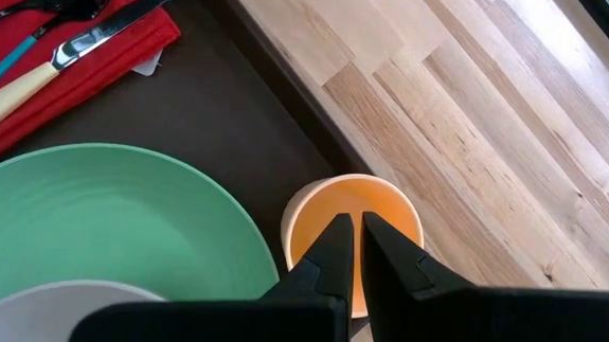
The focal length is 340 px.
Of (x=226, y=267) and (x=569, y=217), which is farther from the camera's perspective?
(x=569, y=217)

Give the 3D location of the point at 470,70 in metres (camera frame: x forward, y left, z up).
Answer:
(0.324, -0.162, 0.098)

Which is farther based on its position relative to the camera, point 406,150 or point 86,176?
point 406,150

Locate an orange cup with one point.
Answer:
(383, 204)

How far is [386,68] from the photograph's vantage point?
0.314m

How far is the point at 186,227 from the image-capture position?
0.881 ft

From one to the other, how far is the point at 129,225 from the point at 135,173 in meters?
0.042

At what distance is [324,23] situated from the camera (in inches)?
12.17

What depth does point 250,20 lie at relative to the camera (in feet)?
0.983

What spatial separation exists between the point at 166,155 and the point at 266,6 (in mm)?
156

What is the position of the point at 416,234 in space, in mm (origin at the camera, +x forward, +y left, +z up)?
(240, -80, -45)

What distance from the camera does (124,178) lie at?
0.264 meters

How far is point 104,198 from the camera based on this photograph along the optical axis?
26.8 cm

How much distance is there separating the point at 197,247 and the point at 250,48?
17.1 centimetres

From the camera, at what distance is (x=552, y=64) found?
334 mm

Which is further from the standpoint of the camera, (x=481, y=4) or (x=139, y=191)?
(x=481, y=4)

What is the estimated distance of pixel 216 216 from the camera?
26.3 centimetres

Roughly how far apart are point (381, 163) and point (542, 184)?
0.552 feet
